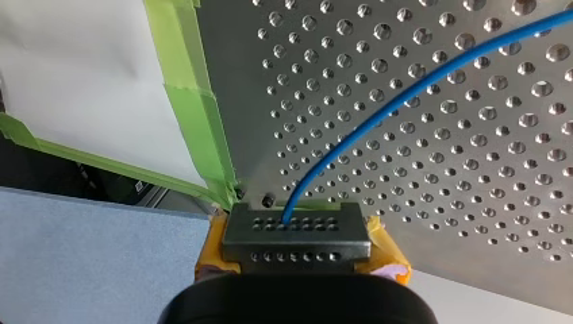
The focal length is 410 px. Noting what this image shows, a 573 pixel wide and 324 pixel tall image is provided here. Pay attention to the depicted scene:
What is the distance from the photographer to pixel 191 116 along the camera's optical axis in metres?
0.33

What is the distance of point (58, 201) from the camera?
1.467 feet

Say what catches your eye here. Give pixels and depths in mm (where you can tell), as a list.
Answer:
- perforated table (472, 176): 259 mm
- blue cable (406, 95)

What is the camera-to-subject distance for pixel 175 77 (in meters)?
0.30

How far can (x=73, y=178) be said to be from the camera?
0.81m

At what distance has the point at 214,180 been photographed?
1.268 feet

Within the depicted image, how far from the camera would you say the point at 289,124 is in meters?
0.29

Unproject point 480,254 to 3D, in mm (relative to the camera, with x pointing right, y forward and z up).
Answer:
(146, 311, -62)

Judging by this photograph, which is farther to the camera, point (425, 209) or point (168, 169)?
point (168, 169)

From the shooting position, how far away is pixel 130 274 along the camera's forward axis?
1.671 feet

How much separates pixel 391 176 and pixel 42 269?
0.50 metres

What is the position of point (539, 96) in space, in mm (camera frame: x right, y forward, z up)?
(127, 206, 39)

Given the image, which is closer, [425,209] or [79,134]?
[425,209]

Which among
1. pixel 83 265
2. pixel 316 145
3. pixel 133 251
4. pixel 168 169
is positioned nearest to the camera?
pixel 316 145

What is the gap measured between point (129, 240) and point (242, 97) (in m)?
0.26

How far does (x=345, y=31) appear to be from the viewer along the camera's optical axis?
0.22 metres

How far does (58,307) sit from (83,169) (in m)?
0.30

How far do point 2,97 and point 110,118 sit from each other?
0.532 feet
